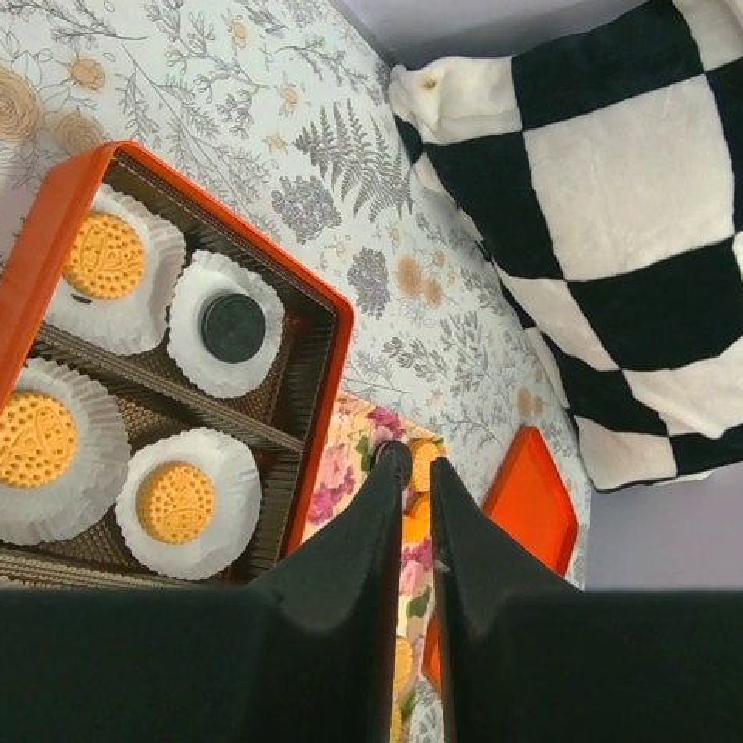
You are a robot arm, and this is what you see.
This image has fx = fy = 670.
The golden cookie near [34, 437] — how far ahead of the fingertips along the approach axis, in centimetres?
10.9
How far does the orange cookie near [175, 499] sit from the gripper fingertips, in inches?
11.5
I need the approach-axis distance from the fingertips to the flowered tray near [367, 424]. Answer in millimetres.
251
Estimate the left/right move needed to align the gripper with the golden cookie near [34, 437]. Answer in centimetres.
left by 19.5
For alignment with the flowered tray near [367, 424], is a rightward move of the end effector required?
No
